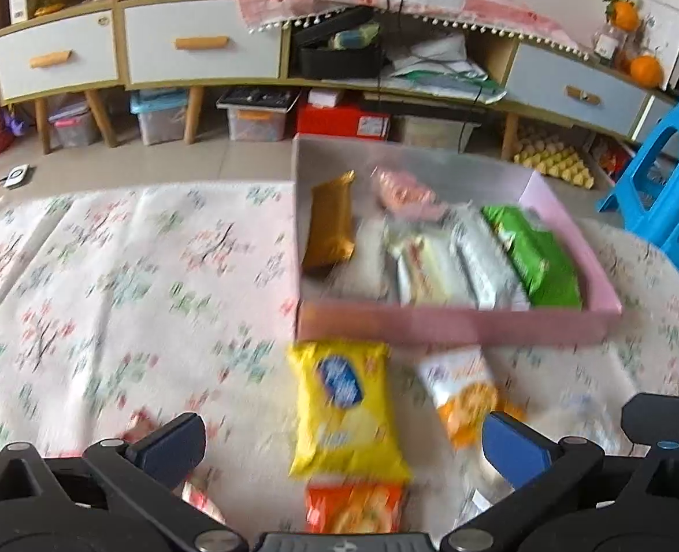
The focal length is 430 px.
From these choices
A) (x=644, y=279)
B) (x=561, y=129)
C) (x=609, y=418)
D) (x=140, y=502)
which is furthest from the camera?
(x=561, y=129)

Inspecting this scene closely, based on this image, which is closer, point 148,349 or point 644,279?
point 148,349

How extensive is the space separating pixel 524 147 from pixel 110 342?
1252 mm

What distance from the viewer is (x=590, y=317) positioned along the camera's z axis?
0.911ft

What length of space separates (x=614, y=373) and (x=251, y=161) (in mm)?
914

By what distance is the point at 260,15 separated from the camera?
0.796m

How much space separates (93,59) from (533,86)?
107.9cm

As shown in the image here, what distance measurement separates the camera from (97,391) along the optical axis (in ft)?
0.753

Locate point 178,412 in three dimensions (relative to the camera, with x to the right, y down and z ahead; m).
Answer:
(-0.094, 0.078, 0.229)

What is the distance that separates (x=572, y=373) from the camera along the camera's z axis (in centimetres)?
28.9

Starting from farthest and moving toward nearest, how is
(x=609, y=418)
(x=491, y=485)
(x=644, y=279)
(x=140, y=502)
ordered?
(x=644, y=279), (x=609, y=418), (x=491, y=485), (x=140, y=502)

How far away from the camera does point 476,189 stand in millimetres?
422

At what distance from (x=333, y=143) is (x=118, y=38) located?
77.4 cm

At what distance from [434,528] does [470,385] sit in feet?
0.293

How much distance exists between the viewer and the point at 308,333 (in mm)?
259

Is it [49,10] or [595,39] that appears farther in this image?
[595,39]

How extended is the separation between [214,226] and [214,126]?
0.863m

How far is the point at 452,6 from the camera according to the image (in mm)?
829

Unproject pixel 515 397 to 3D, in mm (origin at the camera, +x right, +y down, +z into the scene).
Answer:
(121, 82, 269)

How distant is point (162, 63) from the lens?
85.2 centimetres

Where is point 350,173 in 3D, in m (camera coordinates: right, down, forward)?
(0.009, -0.090, 0.371)

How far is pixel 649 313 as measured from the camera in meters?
0.351
